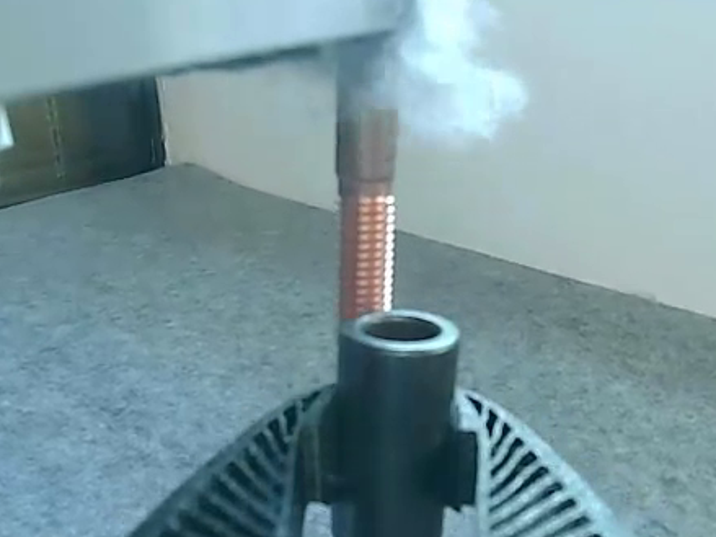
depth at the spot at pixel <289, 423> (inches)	4.6
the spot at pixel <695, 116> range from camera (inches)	17.2
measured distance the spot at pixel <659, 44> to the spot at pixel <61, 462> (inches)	15.8
